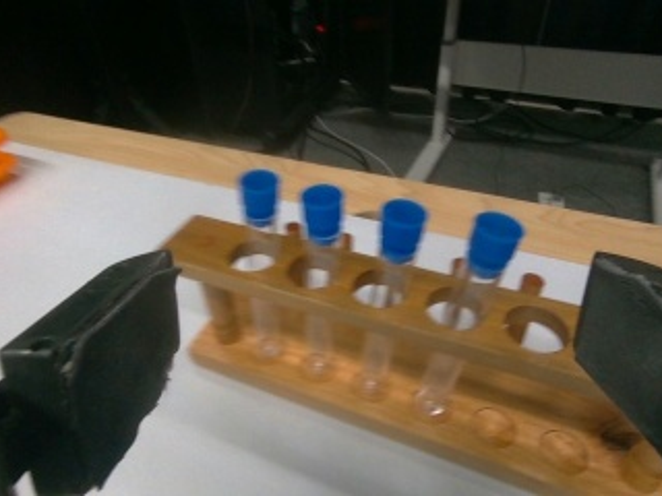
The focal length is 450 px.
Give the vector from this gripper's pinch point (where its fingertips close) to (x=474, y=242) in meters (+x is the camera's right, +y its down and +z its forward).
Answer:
(0.039, -0.010, 0.038)

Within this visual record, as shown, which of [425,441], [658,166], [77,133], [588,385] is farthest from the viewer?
[658,166]

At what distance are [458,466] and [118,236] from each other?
0.295 meters

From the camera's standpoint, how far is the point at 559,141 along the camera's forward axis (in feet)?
5.668

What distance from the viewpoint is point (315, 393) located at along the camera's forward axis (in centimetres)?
22.7

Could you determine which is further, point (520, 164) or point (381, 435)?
point (520, 164)

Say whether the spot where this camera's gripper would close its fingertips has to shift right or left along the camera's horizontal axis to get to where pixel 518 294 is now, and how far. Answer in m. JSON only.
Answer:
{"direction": "right", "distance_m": 0.065}

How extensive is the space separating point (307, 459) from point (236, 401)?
0.051 meters

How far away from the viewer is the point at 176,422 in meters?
0.234

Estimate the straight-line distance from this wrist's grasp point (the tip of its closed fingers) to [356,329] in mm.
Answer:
148

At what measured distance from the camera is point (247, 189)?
17.3 cm

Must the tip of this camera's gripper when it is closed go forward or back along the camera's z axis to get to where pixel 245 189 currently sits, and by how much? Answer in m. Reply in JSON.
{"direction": "forward", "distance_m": 0.060}

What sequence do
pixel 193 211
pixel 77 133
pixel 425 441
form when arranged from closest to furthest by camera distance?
pixel 425 441
pixel 193 211
pixel 77 133

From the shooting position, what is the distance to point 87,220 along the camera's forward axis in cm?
37.8

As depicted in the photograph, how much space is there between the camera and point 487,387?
8.83 inches

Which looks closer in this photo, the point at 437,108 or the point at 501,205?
the point at 501,205

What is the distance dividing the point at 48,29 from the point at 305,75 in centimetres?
89.1

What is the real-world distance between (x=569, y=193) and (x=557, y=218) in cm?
124.8

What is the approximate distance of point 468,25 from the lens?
156.4cm

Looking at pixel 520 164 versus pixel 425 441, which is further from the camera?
pixel 520 164

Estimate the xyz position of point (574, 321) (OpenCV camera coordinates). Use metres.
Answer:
(0.090, 0.027, 0.165)

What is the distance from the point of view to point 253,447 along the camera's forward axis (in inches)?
8.73

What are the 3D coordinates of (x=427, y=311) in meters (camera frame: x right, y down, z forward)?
(0.037, 0.025, 0.174)

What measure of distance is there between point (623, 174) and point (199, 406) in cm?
172.3

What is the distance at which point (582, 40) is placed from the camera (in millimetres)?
1545

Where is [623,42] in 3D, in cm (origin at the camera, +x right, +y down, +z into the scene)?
(99.6, -70.1, 152.0)

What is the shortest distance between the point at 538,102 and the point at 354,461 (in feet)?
6.670
